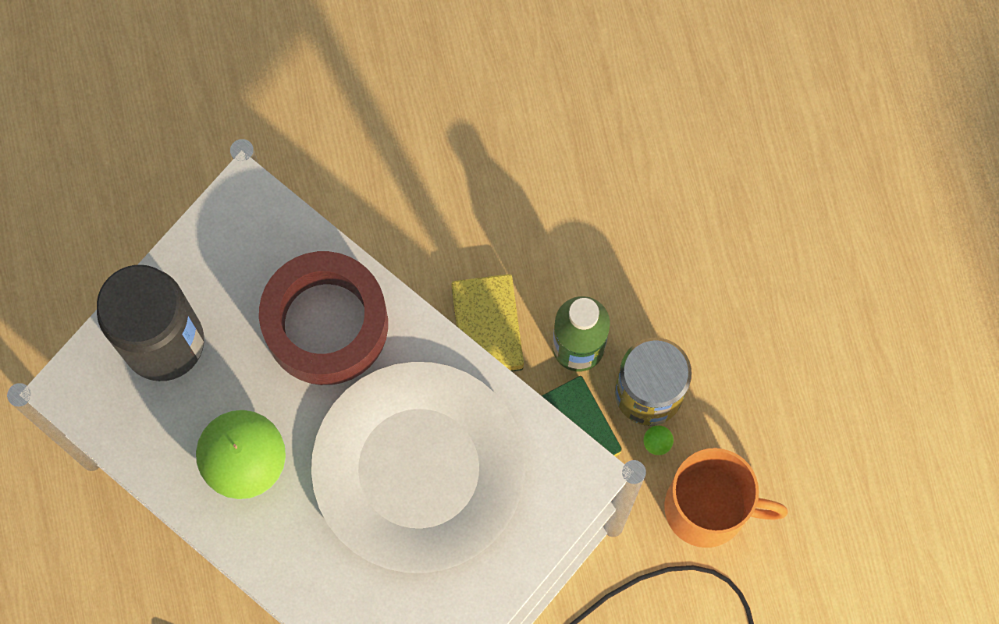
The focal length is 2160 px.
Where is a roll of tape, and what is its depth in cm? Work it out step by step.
Location: (305, 278)
Opposite edges: (302, 254), (345, 381)
Apparent size = sqrt((345 - 302)^2 + (381 - 254)^2) = 134 px
Physical size ≈ 12.1 cm
Distance = focal length * physical size / apparent size = 2160 * 12.1 / 134 = 195.0 cm
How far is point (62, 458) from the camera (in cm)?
230.9
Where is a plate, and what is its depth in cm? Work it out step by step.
Location: (417, 467)
Opposite edges: (311, 467), (524, 467)
Apparent size = 524 - 311 = 213 px
Physical size ≈ 19.0 cm
Distance = focal length * physical size / apparent size = 2160 * 19.0 / 213 = 192.7 cm
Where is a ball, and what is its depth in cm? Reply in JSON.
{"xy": [658, 440], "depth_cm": 228.1}
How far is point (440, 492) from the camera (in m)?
1.931
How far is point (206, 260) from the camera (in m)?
1.986
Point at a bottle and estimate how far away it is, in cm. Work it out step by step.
Location: (581, 333)
Opposite edges: (554, 329), (606, 338)
Apparent size = sqrt((606 - 554)^2 + (338 - 329)^2) = 53 px
Physical size ≈ 5.5 cm
Distance = focal length * physical size / apparent size = 2160 * 5.5 / 53 = 224.2 cm
